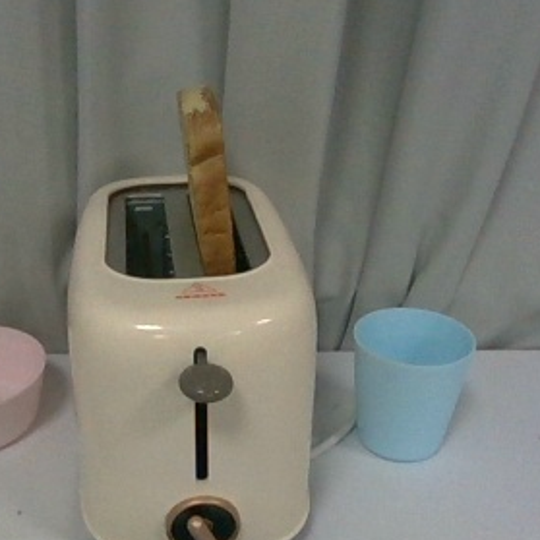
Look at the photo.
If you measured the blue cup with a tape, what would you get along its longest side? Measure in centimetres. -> 9.8 cm.
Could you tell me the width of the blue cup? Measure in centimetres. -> 6.1 cm.
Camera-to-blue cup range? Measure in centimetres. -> 46.7 cm.
